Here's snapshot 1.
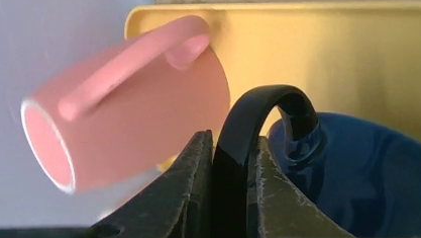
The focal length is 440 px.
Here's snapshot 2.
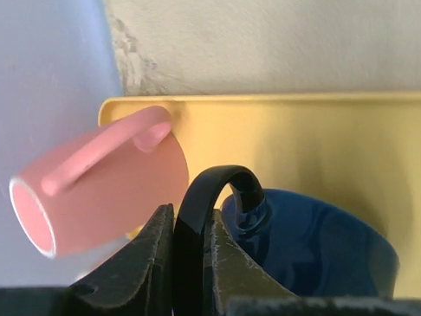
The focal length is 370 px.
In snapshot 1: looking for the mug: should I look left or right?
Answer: left
